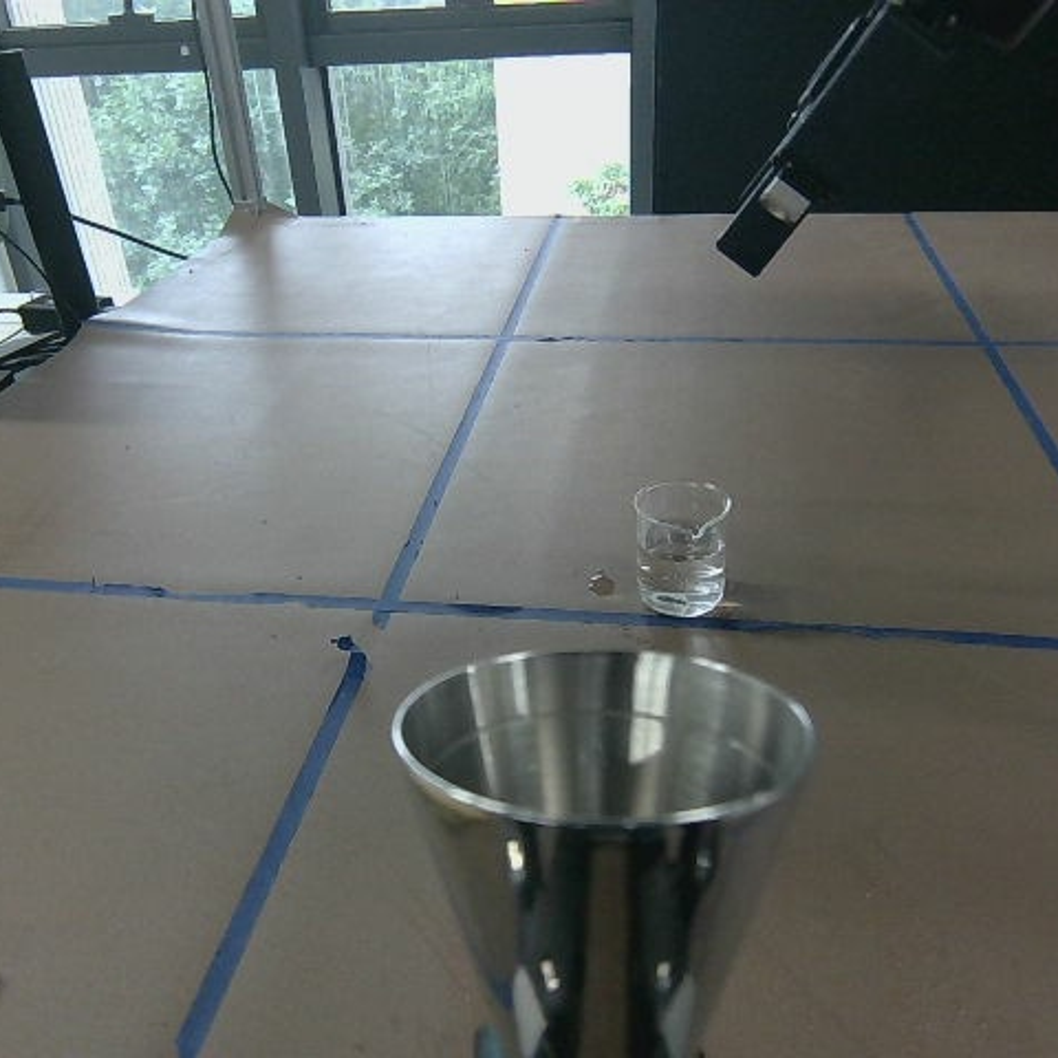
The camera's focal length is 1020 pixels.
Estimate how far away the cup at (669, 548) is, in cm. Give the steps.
Physical size ≈ 4.4 cm
Edge pixels: (638, 548), (724, 548)
Size in the image = 724 − 638 = 86 px
Distance = focal length × physical size / size in the image = 1020 × 4.4 / 86 = 52.2 cm
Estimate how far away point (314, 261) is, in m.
1.12
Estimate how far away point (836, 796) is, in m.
0.43
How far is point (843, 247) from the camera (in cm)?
107.4
